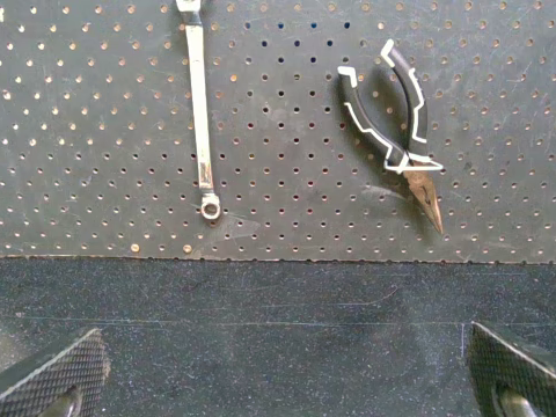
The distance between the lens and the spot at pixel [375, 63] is 29.9 cm.
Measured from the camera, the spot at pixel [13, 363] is 26.8 cm away.
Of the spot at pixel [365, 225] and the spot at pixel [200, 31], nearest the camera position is the spot at pixel [200, 31].
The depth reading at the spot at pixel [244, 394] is 24.6 cm.
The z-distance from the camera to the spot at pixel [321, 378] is 25.6 cm.
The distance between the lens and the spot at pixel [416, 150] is 30.4 cm.
